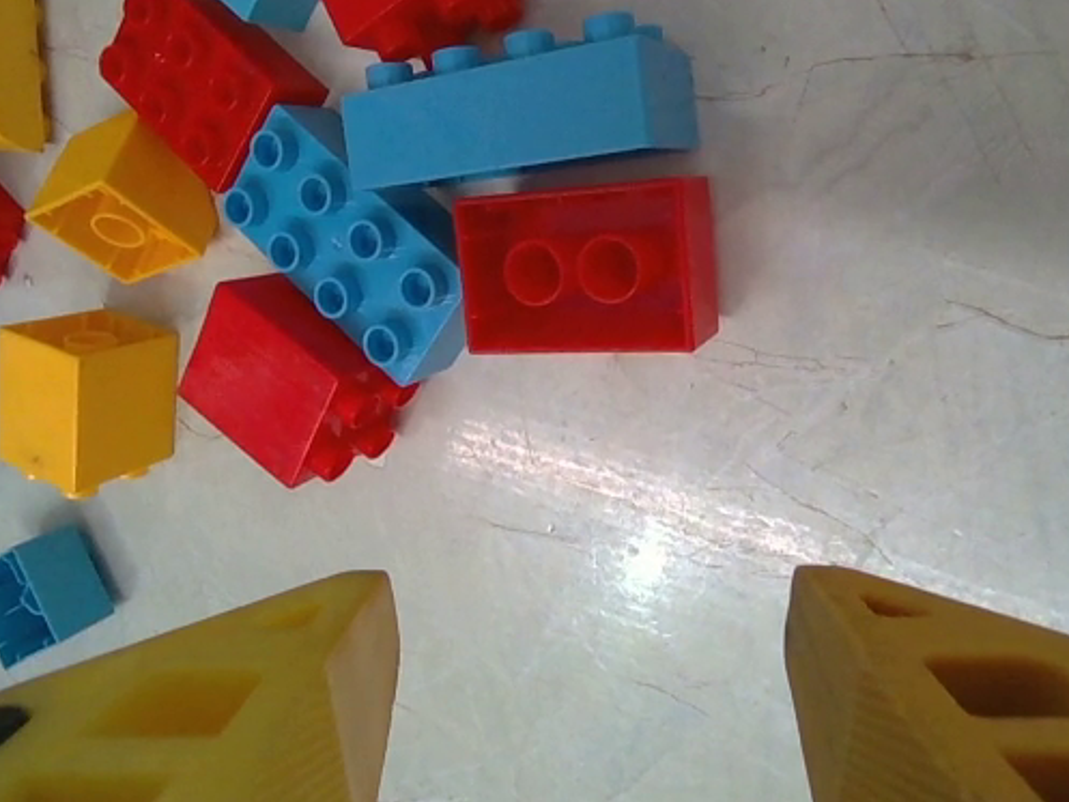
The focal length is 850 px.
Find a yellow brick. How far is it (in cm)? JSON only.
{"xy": [84, 379], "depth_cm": 21.4}
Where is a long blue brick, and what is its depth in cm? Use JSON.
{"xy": [549, 102], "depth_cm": 14.9}
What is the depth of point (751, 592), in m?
0.182
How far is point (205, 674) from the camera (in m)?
0.070
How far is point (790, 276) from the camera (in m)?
0.168
